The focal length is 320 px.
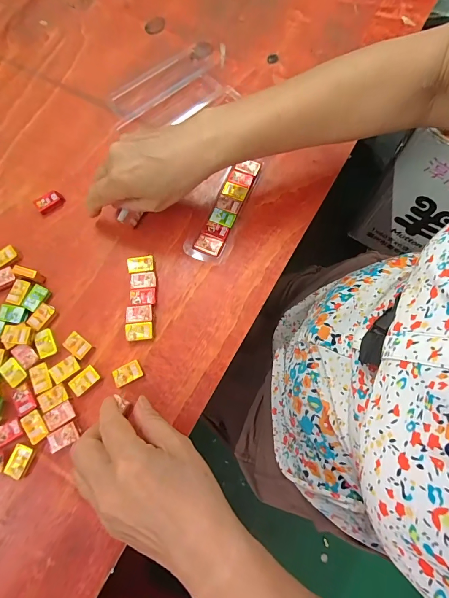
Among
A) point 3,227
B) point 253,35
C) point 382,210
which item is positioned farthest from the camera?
point 382,210

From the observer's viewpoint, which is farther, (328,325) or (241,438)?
(241,438)

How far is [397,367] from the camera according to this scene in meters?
0.21

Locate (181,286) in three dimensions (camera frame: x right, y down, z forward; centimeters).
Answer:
(-4.3, -1.2, 32.5)

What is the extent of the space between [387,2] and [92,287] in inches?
20.62

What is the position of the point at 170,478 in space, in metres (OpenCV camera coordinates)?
(-0.034, 0.115, 0.206)

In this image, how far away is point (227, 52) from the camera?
41.1cm

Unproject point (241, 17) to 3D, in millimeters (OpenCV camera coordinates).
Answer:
(22, -377, 429)

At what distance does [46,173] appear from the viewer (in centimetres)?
36.1

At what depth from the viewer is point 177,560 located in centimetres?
19.7

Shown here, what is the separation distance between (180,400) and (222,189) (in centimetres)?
22.1

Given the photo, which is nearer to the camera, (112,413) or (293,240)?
(112,413)

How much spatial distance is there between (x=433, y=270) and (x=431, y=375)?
0.263ft

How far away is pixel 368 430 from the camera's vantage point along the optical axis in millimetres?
218

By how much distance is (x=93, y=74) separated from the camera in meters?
0.41

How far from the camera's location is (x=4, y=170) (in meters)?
0.37

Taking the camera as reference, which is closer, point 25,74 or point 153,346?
point 153,346

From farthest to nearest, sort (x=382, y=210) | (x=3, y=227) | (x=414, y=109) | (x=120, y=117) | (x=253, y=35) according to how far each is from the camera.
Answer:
(x=382, y=210), (x=253, y=35), (x=120, y=117), (x=3, y=227), (x=414, y=109)

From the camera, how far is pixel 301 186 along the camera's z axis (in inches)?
13.85

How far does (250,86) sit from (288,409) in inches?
15.05

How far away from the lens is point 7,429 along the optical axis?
283mm

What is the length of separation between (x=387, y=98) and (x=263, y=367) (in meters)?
0.28

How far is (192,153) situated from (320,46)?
0.28 meters
